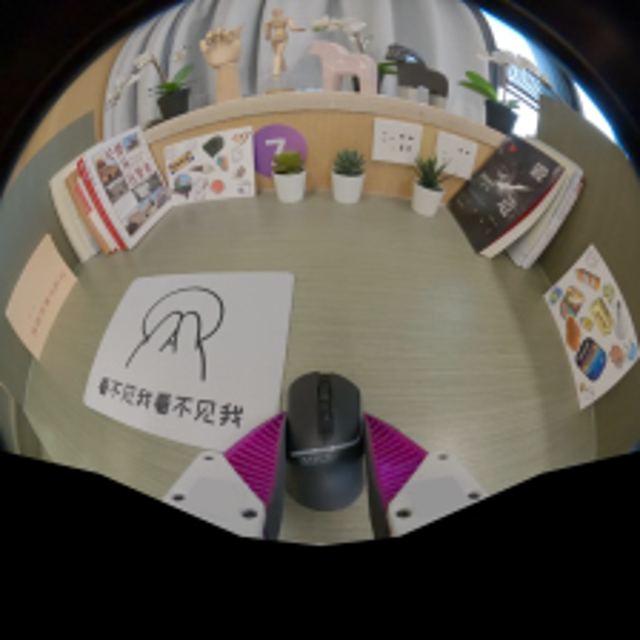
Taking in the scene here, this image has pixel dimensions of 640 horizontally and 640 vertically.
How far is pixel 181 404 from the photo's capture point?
0.198 m

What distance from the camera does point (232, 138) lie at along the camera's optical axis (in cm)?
35.3

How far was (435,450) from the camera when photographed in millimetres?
174

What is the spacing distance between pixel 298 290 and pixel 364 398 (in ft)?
0.464

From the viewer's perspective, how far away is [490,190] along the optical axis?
0.315m

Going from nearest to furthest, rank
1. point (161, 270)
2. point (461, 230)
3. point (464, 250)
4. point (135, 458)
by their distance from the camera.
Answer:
point (135, 458) < point (161, 270) < point (464, 250) < point (461, 230)

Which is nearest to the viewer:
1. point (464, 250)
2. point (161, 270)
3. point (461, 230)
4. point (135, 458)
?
point (135, 458)

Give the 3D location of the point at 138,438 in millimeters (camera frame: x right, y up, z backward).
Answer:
(-177, -116, -171)

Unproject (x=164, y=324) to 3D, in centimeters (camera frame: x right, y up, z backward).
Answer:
(-18.4, -0.6, -25.3)

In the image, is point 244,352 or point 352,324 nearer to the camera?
point 244,352

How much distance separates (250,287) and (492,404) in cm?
29.7

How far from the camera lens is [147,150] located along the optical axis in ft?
1.081

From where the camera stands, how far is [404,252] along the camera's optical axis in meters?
0.326

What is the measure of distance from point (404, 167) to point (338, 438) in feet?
1.505

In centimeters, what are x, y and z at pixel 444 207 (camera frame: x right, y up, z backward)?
(25.2, 22.8, -42.7)

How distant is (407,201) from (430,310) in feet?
0.906

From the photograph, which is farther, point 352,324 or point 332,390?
point 352,324

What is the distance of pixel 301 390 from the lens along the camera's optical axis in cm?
15.0

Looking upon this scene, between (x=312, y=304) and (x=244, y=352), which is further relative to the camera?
(x=312, y=304)

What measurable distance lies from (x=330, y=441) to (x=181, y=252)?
351mm

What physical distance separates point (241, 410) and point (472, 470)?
0.702 feet

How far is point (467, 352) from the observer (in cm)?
23.0

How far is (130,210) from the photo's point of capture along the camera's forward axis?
1.088 feet
